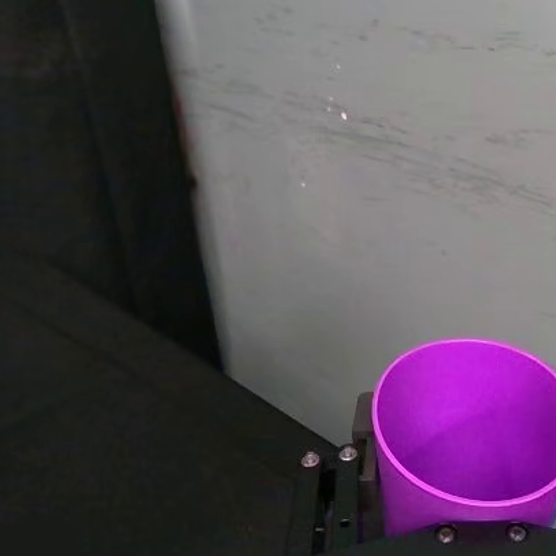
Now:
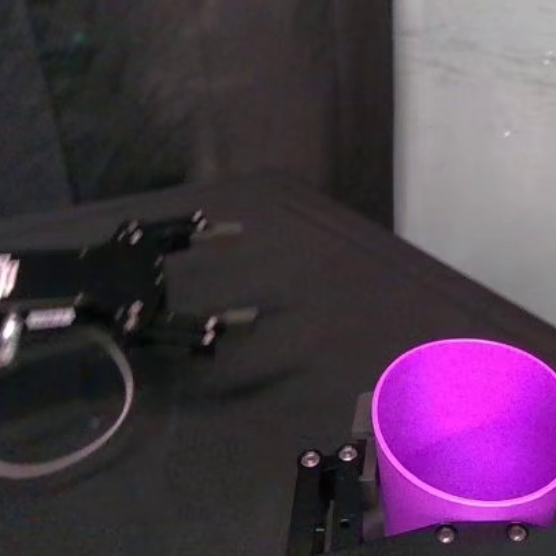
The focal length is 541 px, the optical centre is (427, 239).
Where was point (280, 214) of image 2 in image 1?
[7, 325]
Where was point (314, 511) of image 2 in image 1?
on the gripper
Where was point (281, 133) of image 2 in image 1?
[27, 208]
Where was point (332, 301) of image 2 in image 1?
[43, 460]
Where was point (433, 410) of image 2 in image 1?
moved
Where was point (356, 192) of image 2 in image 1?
[149, 257]
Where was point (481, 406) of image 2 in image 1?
moved
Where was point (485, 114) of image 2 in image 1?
[278, 163]
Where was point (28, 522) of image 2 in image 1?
out of view
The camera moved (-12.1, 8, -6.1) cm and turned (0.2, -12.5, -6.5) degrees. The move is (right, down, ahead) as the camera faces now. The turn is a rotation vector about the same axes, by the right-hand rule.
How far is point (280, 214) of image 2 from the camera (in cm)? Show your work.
In image 1: (7, 325)
Lens distortion: too large to triangulate
Depth ≈ 69.0 cm
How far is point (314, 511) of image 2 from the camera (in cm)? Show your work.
In image 1: it moves with the camera, so can't triangulate
Depth ≈ 12.7 cm
